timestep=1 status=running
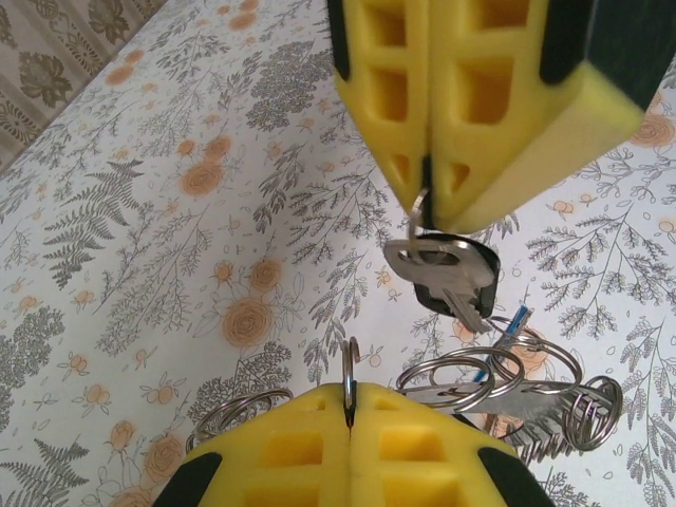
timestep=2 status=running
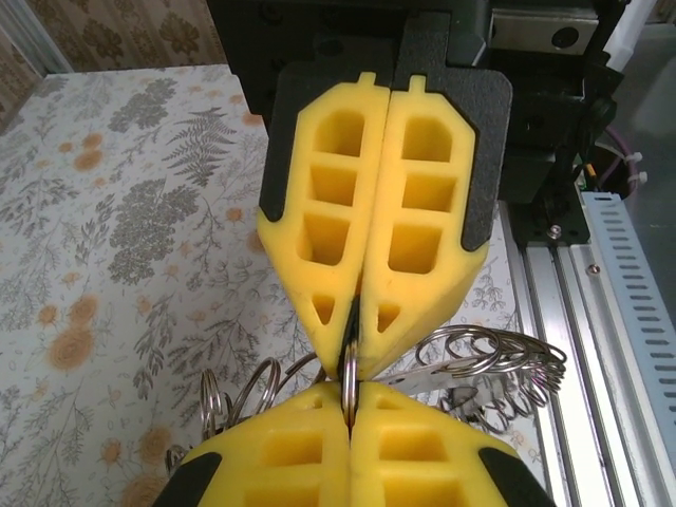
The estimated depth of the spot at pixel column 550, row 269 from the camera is 40.2 cm.
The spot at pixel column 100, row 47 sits 71.4 cm from the camera.
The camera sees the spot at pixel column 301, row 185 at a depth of 9.1 cm.
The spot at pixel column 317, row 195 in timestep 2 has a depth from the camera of 9.8 cm.
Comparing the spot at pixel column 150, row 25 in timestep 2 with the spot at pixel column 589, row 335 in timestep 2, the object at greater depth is the spot at pixel column 150, row 25 in timestep 2.
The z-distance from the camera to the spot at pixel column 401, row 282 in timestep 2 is 8.5 cm.
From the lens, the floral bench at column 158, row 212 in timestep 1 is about 39.9 cm away.
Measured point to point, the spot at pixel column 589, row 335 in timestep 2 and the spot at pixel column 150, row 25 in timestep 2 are 76.6 cm apart.
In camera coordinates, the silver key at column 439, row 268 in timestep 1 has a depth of 9.9 cm.
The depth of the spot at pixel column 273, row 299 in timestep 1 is 32.4 cm.
